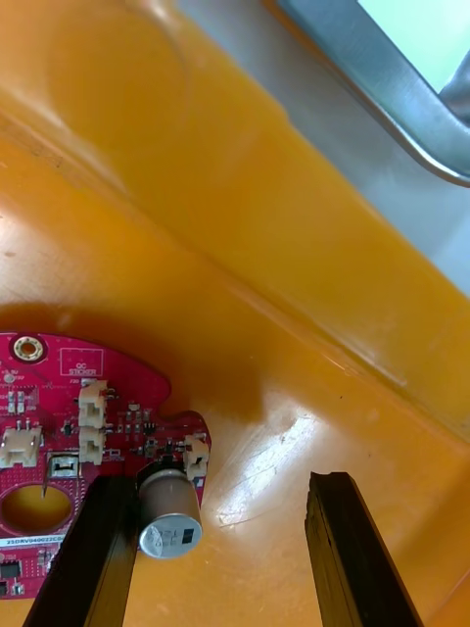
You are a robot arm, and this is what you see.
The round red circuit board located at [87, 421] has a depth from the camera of 0.09 meters.
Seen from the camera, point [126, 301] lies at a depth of 0.11 meters.
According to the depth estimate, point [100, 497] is 0.09 meters from the camera.
